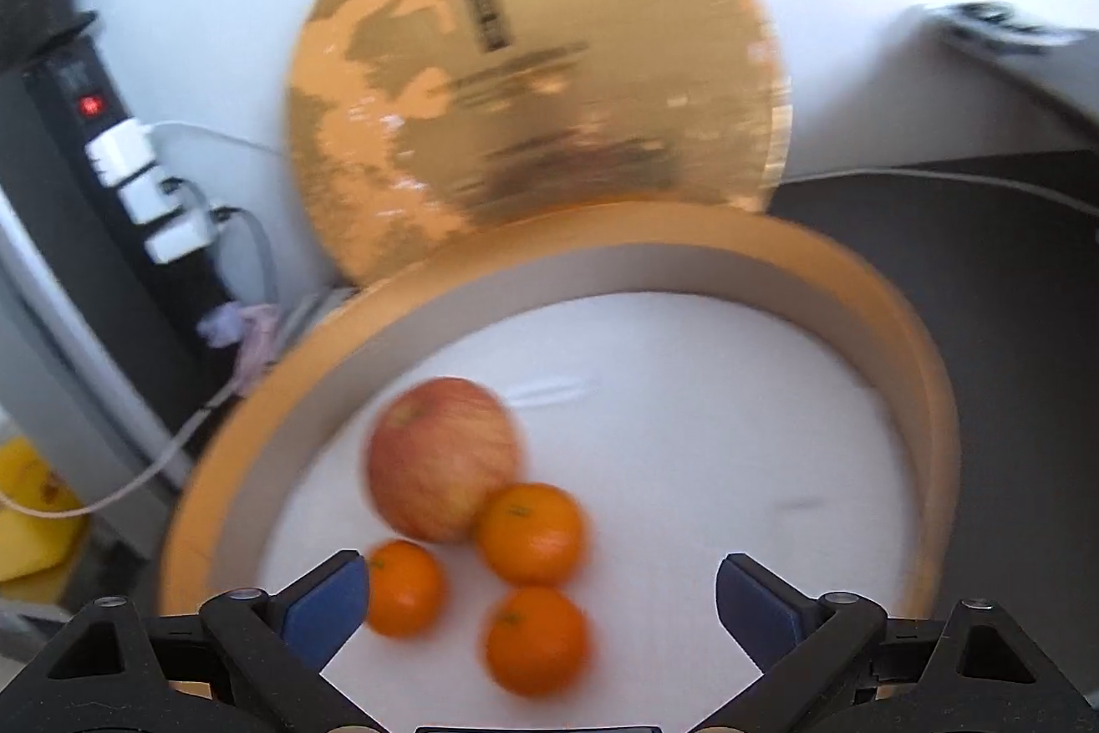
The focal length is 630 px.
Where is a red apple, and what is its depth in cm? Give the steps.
Position in the image: (444, 445)
Edges: (385, 520), (492, 394)
Span in the image = √((492 - 385)² + (520 - 394)²) = 165 px
True span ≈ 7.8 cm
Depth = focal length · true span / span in the image = 630 · 7.8 / 165 = 29.8 cm
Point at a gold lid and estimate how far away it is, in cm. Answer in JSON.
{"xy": [499, 60], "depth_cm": 37.7}
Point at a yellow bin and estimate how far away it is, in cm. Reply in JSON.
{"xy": [39, 547], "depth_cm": 60.4}
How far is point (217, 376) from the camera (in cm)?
56.9
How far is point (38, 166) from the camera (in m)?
0.382
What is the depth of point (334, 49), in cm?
38.8
